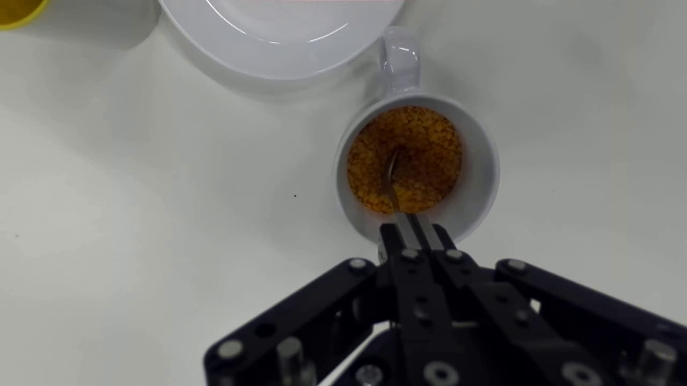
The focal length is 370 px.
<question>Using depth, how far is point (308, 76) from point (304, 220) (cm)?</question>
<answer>11.8 cm</answer>
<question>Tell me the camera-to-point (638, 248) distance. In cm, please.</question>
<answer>30.7 cm</answer>
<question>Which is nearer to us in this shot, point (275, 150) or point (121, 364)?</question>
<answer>point (275, 150)</answer>
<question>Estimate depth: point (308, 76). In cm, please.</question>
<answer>27.1 cm</answer>
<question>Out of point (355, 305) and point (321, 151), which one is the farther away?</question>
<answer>point (321, 151)</answer>
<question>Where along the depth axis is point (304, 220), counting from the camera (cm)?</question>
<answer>31.3 cm</answer>
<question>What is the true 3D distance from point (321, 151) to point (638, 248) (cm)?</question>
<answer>27.6 cm</answer>
